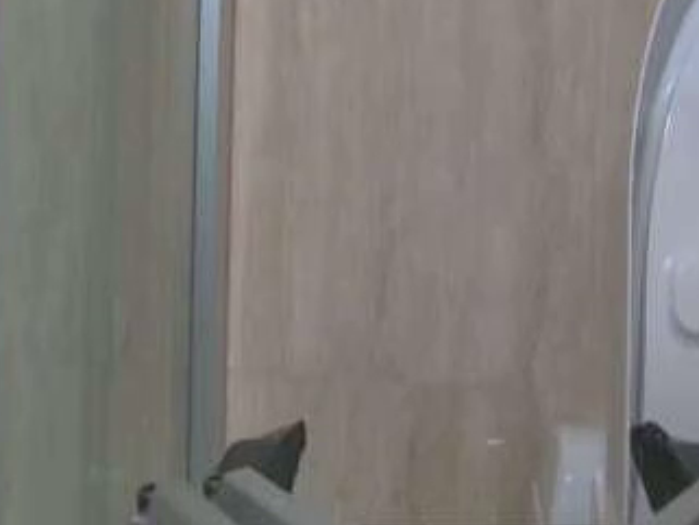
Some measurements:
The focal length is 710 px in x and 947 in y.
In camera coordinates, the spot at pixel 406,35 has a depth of 82.4 centimeters.
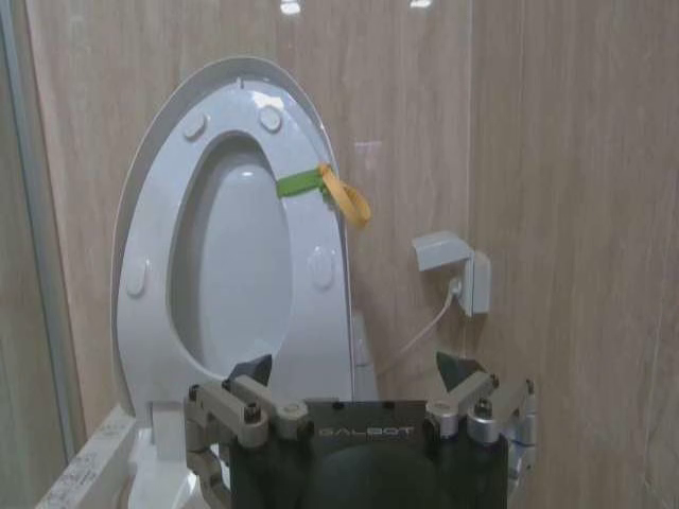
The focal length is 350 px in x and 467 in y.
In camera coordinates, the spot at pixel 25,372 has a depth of 83.8 centimeters.
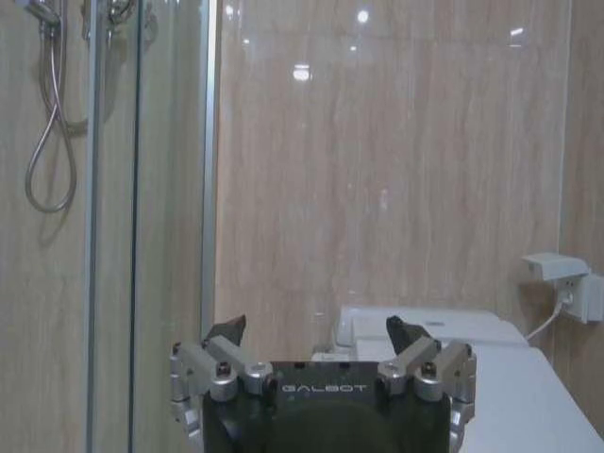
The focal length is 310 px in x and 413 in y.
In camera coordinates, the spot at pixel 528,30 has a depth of 91.8 centimeters.
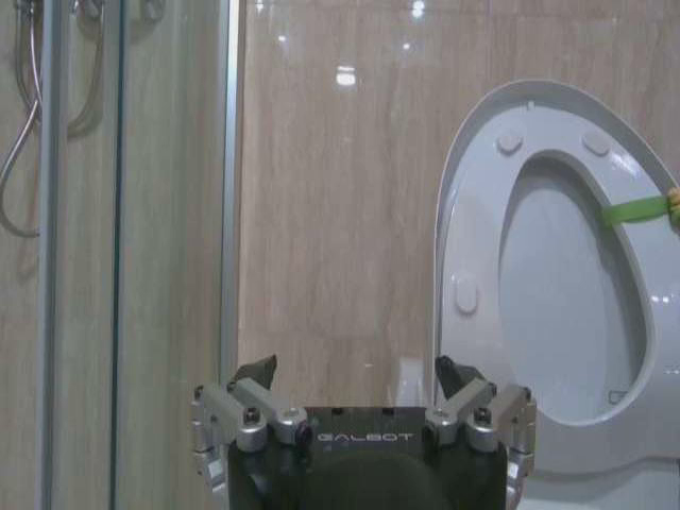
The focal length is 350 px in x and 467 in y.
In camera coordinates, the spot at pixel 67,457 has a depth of 80.6 centimeters.
